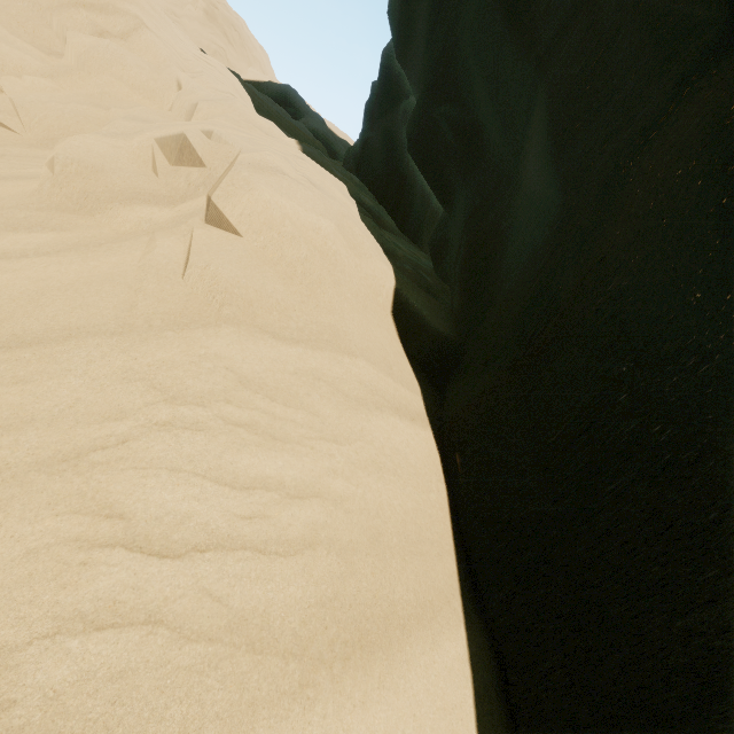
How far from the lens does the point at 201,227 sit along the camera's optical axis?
10.1 feet

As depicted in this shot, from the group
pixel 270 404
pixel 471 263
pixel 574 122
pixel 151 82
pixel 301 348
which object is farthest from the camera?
pixel 151 82

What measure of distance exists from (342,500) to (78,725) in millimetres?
1208

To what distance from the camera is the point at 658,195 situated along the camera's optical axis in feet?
6.69

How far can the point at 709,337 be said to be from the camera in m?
1.80

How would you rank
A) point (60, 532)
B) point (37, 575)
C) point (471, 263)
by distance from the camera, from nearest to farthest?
point (37, 575), point (60, 532), point (471, 263)

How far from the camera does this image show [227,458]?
5.73 feet

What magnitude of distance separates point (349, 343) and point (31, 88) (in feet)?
23.4

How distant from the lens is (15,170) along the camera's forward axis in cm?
424

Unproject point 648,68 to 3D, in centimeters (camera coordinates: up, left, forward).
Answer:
(192, -181, 236)

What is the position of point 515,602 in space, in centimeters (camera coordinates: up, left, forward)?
(-144, -91, 224)

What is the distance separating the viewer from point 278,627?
1428 mm

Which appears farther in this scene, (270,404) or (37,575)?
(270,404)

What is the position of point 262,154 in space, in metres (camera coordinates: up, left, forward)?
(1.96, 0.97, 3.38)

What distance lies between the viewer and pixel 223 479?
166cm

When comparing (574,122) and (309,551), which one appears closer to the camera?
(309,551)

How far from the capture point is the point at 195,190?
3.54 meters

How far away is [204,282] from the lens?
2.46m

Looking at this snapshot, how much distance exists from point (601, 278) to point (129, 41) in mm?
9003

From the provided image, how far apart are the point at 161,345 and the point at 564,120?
3433 mm

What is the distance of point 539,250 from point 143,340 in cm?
293

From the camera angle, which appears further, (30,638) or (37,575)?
(37,575)

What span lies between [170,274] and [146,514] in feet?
5.70
